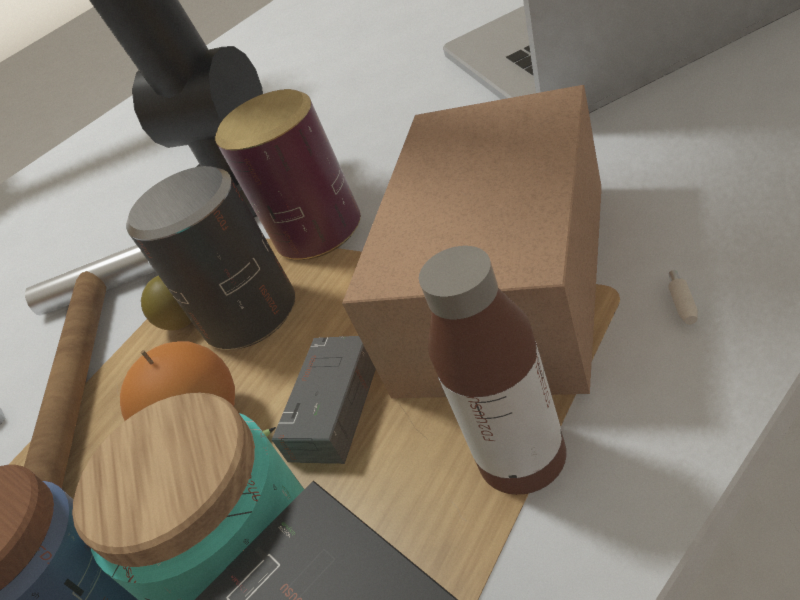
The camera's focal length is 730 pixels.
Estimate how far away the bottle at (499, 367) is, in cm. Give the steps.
Physical size ≈ 4.4 cm
Opposite edges: (442, 385), (539, 355)
Size in the image = √((539 − 442)² + (385 − 355)²) = 102 px
Distance = focal length × physical size ÷ size in the image = 730 × 4.4 ÷ 102 = 31.5 cm
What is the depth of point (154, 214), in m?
0.460
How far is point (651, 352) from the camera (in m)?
0.400
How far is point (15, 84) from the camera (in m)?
3.792
